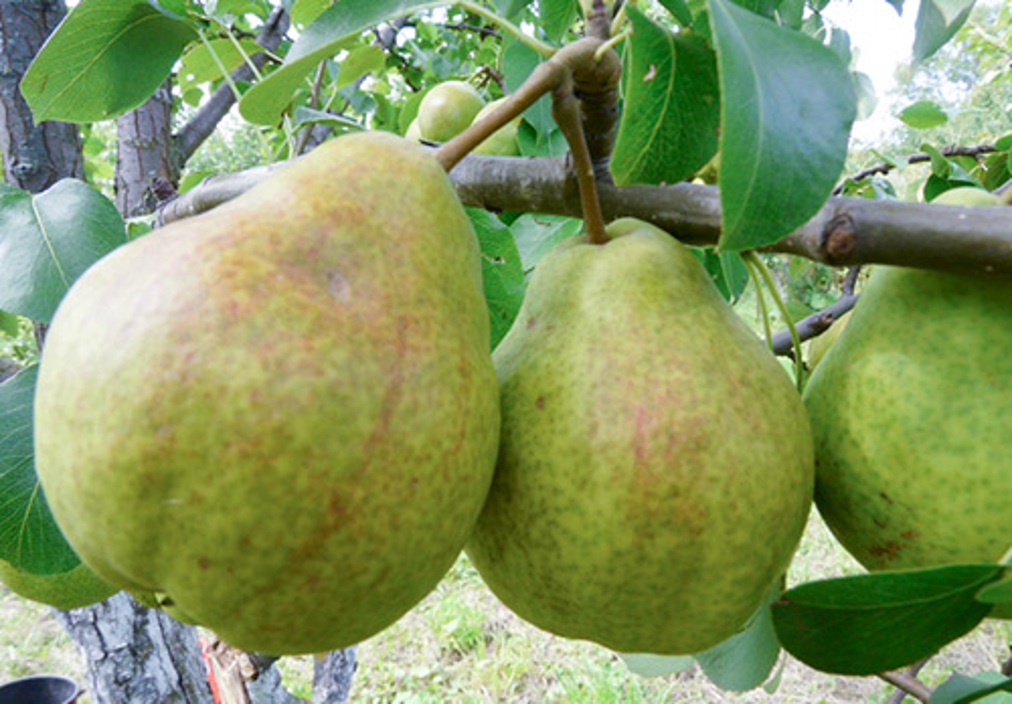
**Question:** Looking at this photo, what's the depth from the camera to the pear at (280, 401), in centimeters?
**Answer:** Somewhere near 21 centimeters.

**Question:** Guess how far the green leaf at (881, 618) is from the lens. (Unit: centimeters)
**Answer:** 23 centimeters.

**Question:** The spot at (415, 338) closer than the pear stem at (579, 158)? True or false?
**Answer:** true

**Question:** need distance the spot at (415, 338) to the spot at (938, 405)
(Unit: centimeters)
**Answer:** ~11 centimeters

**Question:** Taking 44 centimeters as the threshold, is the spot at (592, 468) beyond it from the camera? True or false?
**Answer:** false

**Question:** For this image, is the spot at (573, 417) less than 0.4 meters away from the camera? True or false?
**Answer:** true

